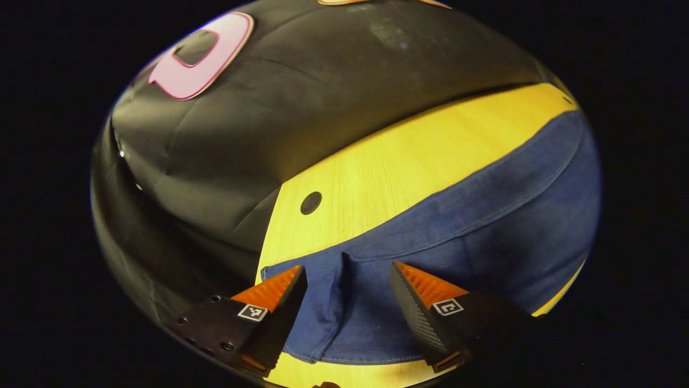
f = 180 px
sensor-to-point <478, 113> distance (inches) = 6.8
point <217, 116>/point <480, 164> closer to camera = point <480, 164>
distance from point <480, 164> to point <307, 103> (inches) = 10.3
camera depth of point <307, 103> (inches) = 9.1
